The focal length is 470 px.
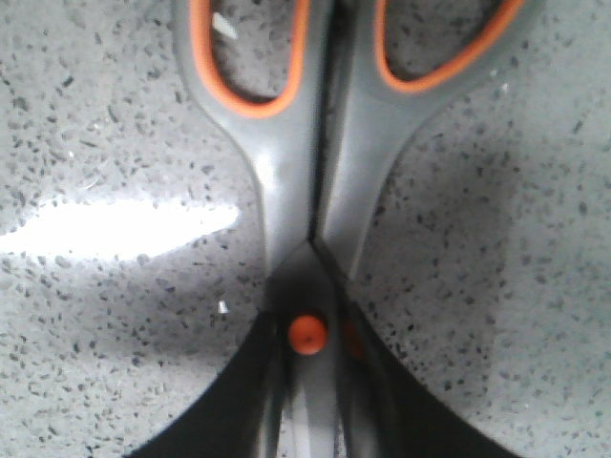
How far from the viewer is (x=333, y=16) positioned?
99 millimetres

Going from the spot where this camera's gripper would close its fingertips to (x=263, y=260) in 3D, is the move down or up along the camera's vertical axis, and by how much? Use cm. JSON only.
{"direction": "up", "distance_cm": 2.2}

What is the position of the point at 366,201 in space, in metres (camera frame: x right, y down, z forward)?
(0.015, -0.004, 0.108)

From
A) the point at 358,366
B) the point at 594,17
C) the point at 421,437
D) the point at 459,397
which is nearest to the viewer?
the point at 421,437

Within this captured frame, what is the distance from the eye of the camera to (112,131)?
0.11 metres

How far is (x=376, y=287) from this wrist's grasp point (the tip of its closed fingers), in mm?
23

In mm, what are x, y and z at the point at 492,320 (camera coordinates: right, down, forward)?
(51, 28, 128)

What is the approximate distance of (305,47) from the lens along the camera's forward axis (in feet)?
0.32

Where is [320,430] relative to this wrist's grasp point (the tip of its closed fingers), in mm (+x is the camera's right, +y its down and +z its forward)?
(2, 23, 5)

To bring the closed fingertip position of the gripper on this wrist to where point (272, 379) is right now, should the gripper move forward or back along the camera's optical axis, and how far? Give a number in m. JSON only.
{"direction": "back", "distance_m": 0.027}

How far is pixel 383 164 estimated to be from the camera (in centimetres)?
10.6

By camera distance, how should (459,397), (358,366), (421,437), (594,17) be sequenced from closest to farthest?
(421,437) → (358,366) → (594,17) → (459,397)

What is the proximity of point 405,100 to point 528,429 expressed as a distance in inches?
4.01

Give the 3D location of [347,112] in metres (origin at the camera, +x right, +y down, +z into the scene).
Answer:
(0.010, -0.023, 0.101)

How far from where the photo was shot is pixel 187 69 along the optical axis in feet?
0.32

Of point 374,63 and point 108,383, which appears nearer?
point 374,63

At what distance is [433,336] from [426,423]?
0.206 feet

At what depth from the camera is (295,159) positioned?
103 mm

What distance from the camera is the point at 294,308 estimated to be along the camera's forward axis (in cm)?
11.4

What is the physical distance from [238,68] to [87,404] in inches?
3.84

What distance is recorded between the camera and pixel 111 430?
0.429ft

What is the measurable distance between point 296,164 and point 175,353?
6.3cm

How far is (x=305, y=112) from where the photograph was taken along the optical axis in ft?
0.33

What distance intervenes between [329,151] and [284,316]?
4.1 cm

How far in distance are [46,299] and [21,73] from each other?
55 millimetres

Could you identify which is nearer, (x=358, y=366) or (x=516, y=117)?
(x=358, y=366)

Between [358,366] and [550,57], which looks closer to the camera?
[358,366]
